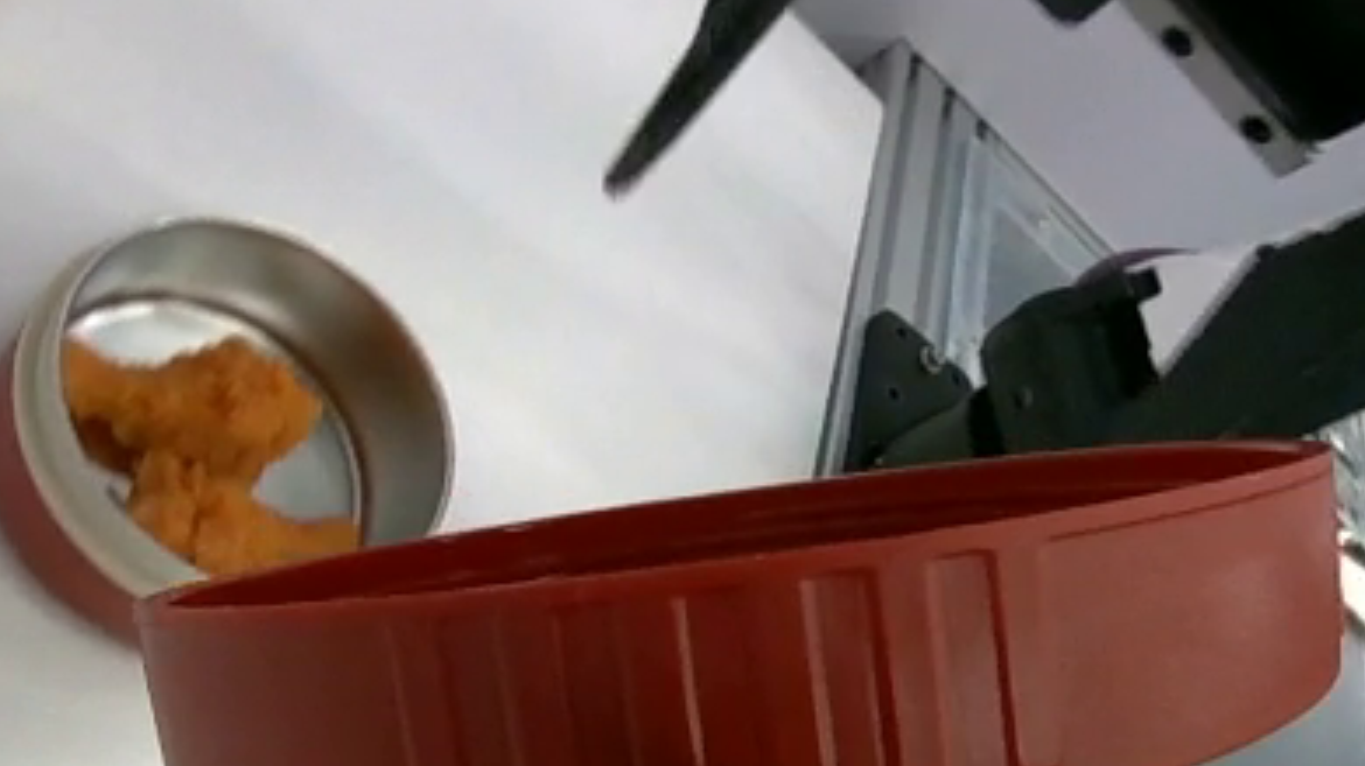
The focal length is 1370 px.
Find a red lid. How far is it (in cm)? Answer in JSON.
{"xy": [873, 659], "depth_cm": 9.0}
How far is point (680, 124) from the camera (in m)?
0.189
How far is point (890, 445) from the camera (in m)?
0.603
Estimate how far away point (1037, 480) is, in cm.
18.9
